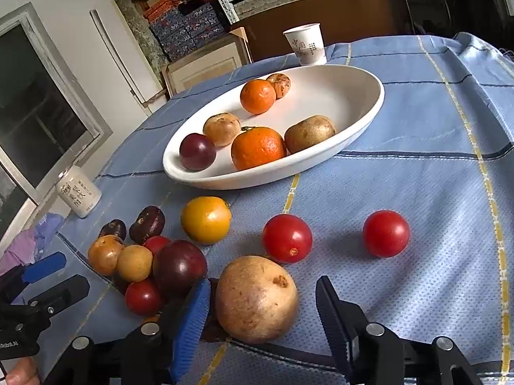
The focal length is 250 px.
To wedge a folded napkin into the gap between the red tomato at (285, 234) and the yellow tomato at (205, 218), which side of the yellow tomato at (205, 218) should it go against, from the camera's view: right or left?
right
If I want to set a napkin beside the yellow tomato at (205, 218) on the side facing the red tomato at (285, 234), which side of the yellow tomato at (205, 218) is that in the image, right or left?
right
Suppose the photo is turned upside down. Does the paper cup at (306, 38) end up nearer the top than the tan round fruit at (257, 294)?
no
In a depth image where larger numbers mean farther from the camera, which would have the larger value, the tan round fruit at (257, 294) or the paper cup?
the paper cup
